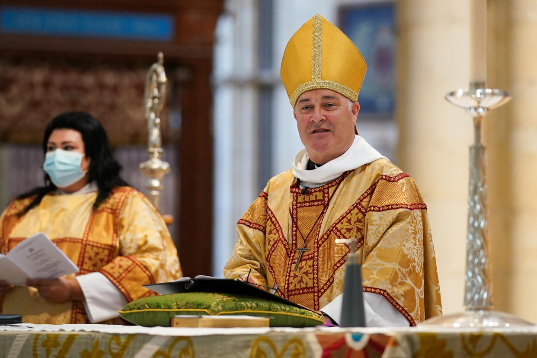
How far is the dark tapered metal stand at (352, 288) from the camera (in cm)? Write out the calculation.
Endpoints: (348, 238), (352, 327)
Real size ≈ 23.4 cm
Apparent size = √((352 − 348)² + (327 − 238)²) = 89 px
Focal length ≈ 1610 px
Depth = focal length × real size / apparent size = 1610 × 23.4 / 89 = 423.3 cm
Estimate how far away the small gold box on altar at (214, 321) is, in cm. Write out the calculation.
Endpoints: (170, 321), (269, 321)
Real size ≈ 26.5 cm
Apparent size = 269 − 170 = 99 px
Depth = focal length × real size / apparent size = 1610 × 26.5 / 99 = 431.0 cm
